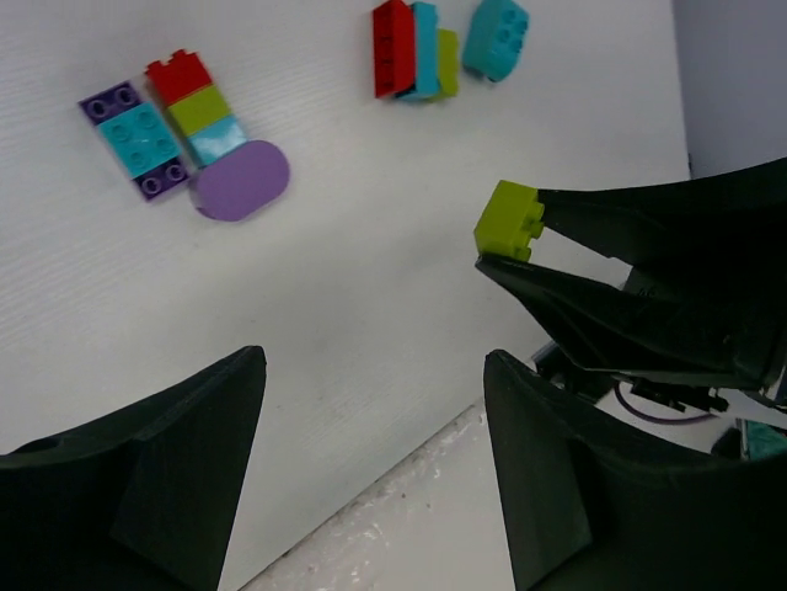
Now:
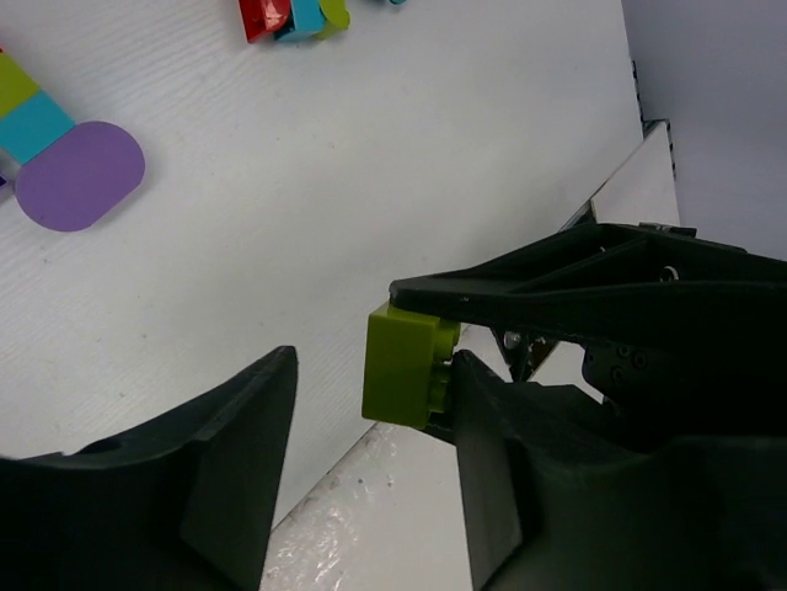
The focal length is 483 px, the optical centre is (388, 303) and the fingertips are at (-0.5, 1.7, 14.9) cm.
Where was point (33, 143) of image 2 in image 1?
[216, 151]
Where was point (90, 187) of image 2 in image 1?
[247, 190]
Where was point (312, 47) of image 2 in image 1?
[423, 107]
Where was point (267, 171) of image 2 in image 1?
[372, 200]
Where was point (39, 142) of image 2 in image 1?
[222, 150]
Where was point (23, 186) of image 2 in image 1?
[204, 182]
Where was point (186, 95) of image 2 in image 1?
[322, 131]
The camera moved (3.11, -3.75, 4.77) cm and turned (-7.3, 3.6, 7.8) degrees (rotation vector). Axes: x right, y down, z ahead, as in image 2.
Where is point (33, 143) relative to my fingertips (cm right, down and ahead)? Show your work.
Match in image 1: (216, 151)
Lens distortion: small
With the camera's turn undone = (216, 151) rotated by (7.3, -3.6, -7.8) degrees = (147, 105)
Disparity in x = 147 − 33 = 114 px
Pixels from centre = 147 − 388 = -241 px
Depth = (focal length × move right − pixels from centre × move ahead) / disparity = (483 × 3.11 − (-241) × 4.77) / 114 = (1502.13 − (-1149.57)) / 114 = 2651.7 / 114 = 23.3 cm
Right of the camera ≈ -17.4 cm
Down from the camera ≈ -7.8 cm
From the fingertips = (right, down, depth) − fingertips = (-17.4, -7.8, 23.3) − (-0.5, 1.7, 14.9) = (-16.9, -9.5, 8.4) cm
Would the fingertips close on that exact spot? no
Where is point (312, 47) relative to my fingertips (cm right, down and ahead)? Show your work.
Match in image 1: (423, 107)
Lens distortion: small
With the camera's turn undone = (423, 107) rotated by (7.3, -3.6, -7.8) degrees = (361, 30)
Disparity in x = 361 − 312 = 49 px
Pixels from centre = 361 − 388 = -27 px
Depth = (focal length × move right − pixels from centre × move ahead) / disparity = (483 × 3.11 − (-27) × 4.77) / 49 = (1502.13 − (-128.79)) / 49 = 1630.92 / 49 = 33.3 cm
Right of the camera ≈ -5.3 cm
Down from the camera ≈ -17.8 cm
From the fingertips = (right, down, depth) − fingertips = (-5.3, -17.8, 33.3) − (-0.5, 1.7, 14.9) = (-4.8, -19.5, 18.4) cm
Would the fingertips close on that exact spot? no
